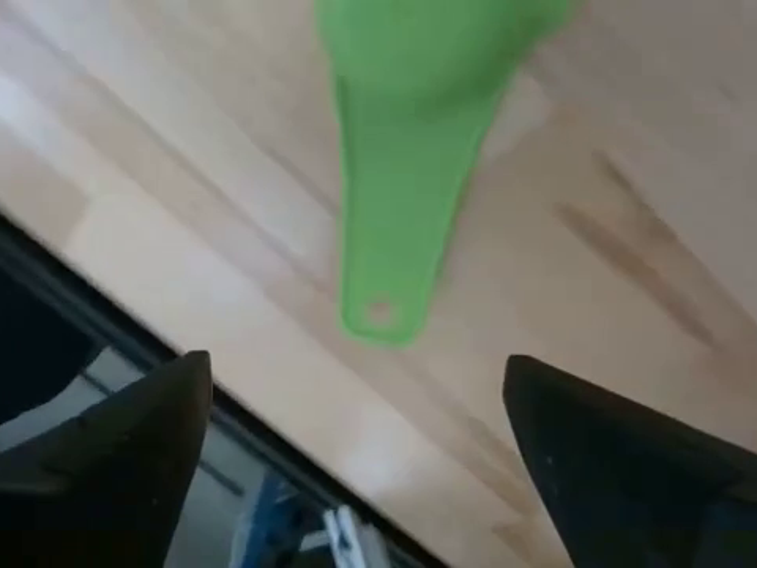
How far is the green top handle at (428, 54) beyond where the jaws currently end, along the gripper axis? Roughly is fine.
1 inch

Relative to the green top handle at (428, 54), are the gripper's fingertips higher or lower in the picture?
lower

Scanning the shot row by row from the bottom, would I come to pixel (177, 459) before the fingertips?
yes

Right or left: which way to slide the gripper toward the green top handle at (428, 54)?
right

